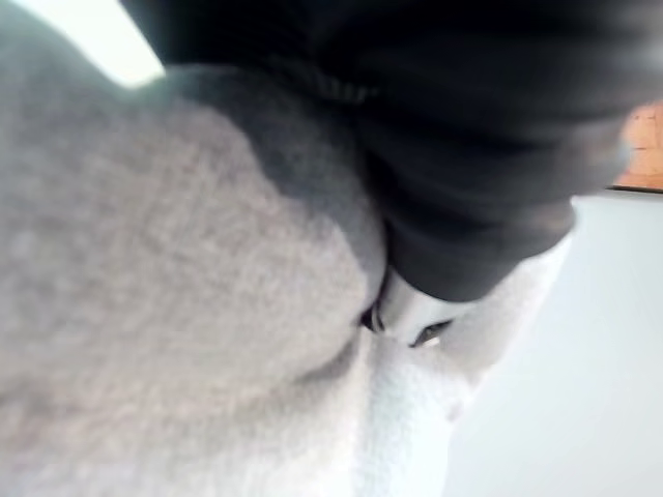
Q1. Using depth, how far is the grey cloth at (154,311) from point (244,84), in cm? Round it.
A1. About 5 cm

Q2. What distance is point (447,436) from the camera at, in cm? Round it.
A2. About 10 cm

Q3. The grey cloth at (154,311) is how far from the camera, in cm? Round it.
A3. About 5 cm

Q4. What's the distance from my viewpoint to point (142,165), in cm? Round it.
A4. About 5 cm

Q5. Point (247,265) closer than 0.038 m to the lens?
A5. No

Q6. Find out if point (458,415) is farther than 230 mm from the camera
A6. No

